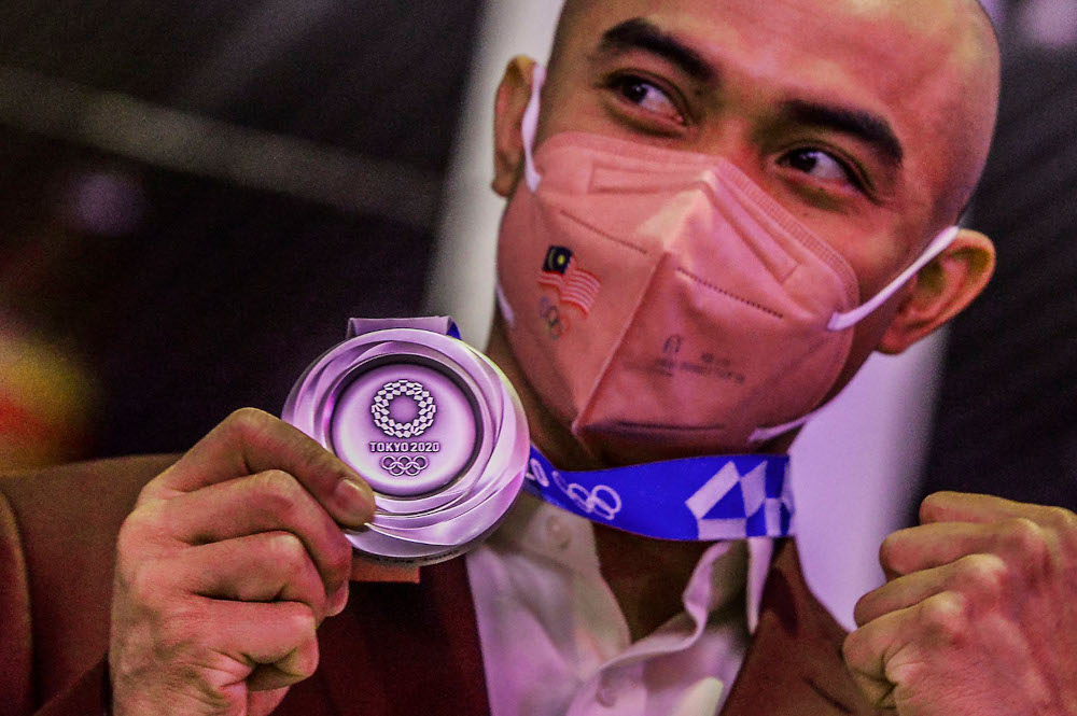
Would the medal with tokyo 2020 text at (x=417, y=434) be farther from the viewpoint than the blue ribbon at (x=676, y=495)?
(A) No
(B) Yes
(A) No
Can you tell me which is farther away, the white face mask at (x=672, y=295) or point (x=929, y=402)?
(A) the white face mask at (x=672, y=295)
(B) point (x=929, y=402)
(B) point (x=929, y=402)
depth of point (x=386, y=32) relative to point (x=247, y=581), how much more
(A) 792 millimeters
(B) 269 millimeters
(C) 461 millimeters
(B) 269 millimeters
So how far away from us is the face mask ear loop at (x=895, y=283) in this picture?
(A) 5993 millimeters
(B) 2873 millimeters
(C) 660 millimeters
(D) 1377 millimeters
(C) 660 millimeters
